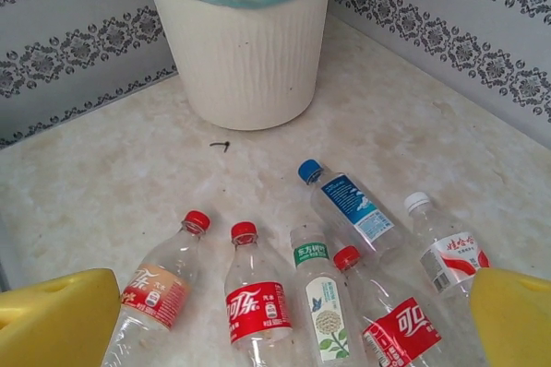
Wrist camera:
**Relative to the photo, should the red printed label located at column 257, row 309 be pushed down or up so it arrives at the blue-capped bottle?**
up

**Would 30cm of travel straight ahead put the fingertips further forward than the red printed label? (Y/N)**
Y

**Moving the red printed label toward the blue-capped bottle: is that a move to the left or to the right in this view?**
right

